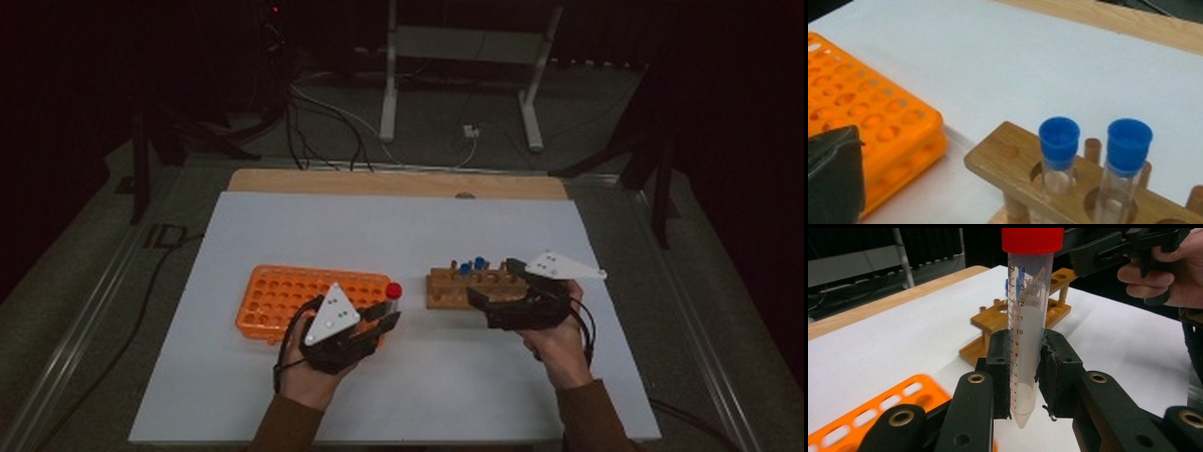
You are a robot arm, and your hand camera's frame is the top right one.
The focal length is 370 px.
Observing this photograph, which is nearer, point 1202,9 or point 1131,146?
point 1131,146

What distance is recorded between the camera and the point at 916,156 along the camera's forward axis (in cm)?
28.1

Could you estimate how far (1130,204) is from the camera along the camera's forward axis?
0.16 metres

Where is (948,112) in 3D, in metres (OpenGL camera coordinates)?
(-0.054, 0.000, -0.356)

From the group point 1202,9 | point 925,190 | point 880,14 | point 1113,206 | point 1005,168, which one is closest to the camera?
point 1113,206

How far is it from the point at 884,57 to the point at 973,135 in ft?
0.62

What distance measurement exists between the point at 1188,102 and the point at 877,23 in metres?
0.41

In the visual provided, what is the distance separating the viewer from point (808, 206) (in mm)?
65

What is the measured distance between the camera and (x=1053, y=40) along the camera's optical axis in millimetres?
429

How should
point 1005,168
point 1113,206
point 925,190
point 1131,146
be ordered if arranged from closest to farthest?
point 1131,146, point 1113,206, point 1005,168, point 925,190

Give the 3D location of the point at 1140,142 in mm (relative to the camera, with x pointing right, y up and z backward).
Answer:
(49, -11, -135)

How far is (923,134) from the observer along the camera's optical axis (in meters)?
0.27

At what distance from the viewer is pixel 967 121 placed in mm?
341

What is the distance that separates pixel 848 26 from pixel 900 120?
306 mm

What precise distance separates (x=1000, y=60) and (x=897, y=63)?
121 millimetres

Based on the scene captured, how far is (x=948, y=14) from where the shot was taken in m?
0.51

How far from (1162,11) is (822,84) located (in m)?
1.68

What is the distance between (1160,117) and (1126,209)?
7.25 inches

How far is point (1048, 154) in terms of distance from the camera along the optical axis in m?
0.15

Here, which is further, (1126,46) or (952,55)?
(952,55)

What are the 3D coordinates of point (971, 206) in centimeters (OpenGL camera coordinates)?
(-2.5, -6.9, -27.2)

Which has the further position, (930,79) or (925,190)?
(930,79)

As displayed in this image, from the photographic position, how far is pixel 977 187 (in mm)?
285
